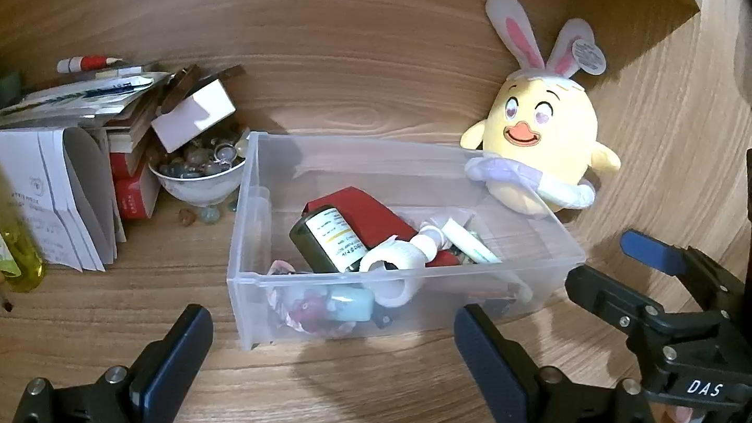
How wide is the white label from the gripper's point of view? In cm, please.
2.4 centimeters, roughly.
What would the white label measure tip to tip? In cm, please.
Looks like 4.1 centimeters.
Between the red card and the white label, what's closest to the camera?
Looks like the white label.
